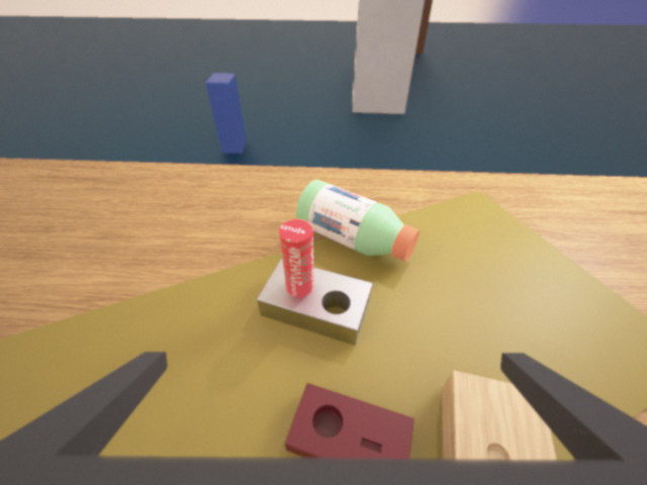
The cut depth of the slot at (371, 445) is 0.3 cm.
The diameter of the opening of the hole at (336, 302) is 2.2 cm.
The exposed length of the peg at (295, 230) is 5.9 cm.
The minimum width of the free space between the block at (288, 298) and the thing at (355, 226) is 3.5 cm.
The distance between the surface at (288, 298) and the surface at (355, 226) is 8.6 cm.
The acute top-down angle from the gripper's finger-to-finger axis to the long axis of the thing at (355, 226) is 33°.
